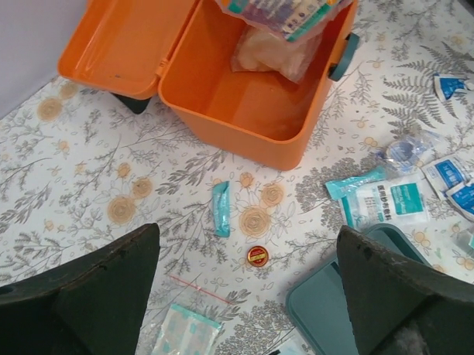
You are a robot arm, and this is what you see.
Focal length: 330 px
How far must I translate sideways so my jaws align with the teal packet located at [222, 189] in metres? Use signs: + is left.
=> 0.034
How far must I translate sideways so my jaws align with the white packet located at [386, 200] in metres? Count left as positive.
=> -0.168
